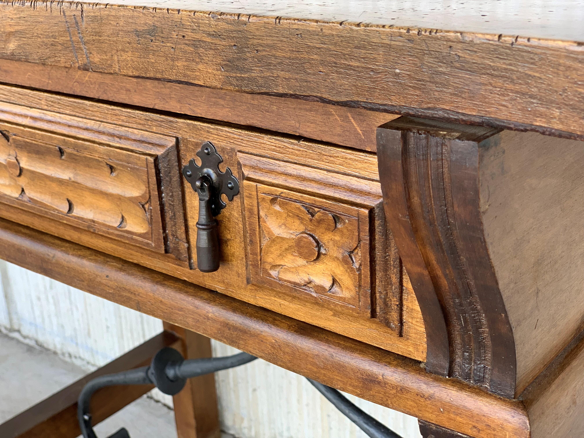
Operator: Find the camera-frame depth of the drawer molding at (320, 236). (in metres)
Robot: Approx. 0.571 m
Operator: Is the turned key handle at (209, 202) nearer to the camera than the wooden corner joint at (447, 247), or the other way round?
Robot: The wooden corner joint
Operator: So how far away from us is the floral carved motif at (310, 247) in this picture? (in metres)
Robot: Approx. 0.575 m
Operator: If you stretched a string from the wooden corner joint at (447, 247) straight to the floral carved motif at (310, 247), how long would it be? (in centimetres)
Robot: Approx. 9.9 cm
